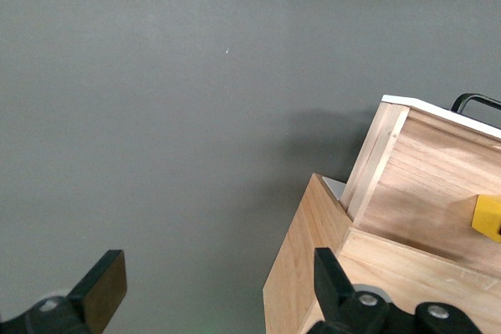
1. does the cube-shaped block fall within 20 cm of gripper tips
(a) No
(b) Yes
(a)
